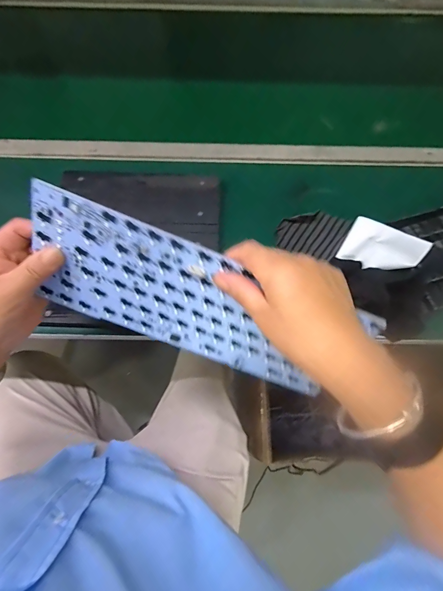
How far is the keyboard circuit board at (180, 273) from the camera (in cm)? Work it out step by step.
Opposite edges: (43, 283), (319, 391)
Physical size ≈ 27.7 cm
Size in the image = sqrt((319 - 43)^2 + (391 - 283)^2) = 296 px
Focal length ≈ 320 px
Distance = focal length * physical size / size in the image = 320 * 27.7 / 296 = 29.9 cm
